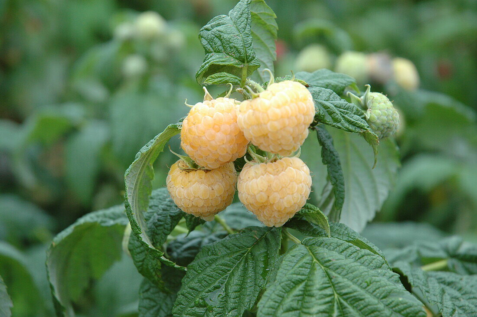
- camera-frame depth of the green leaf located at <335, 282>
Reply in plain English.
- It's roughly 19.1 centimetres from the lens.
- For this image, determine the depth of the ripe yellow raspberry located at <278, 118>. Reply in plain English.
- About 18.6 centimetres from the camera.
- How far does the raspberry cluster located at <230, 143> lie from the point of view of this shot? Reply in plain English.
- The raspberry cluster located at <230, 143> sits about 19.5 centimetres away.
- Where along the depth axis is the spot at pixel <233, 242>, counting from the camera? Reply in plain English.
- The depth is 21.1 centimetres.
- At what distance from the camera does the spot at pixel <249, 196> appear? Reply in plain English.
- It's 19.6 centimetres away.
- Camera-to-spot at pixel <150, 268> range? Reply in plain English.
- Close to 21.7 centimetres.
